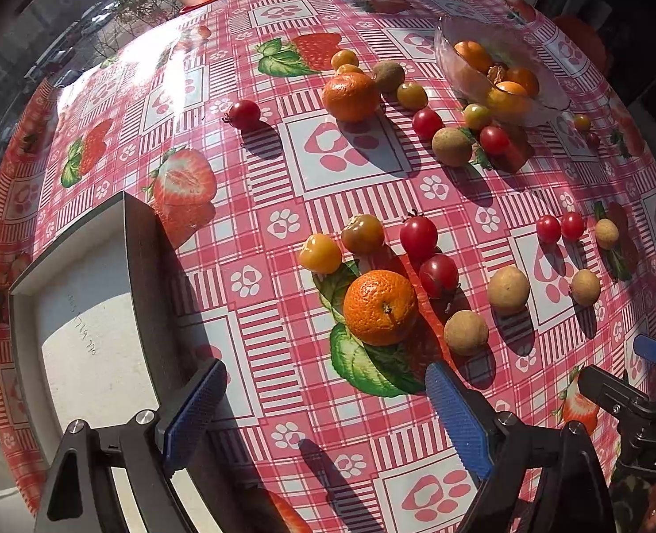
**Estimate the camera's range to point 313,509.**
About 123 mm from the camera.

**Am I right that point 475,104 is closer to the camera than the mandarin seen at 380,307, or not? Answer yes or no.**
no

**How far is point 251,297 from where the picture was taken?**
Approximately 153 mm.

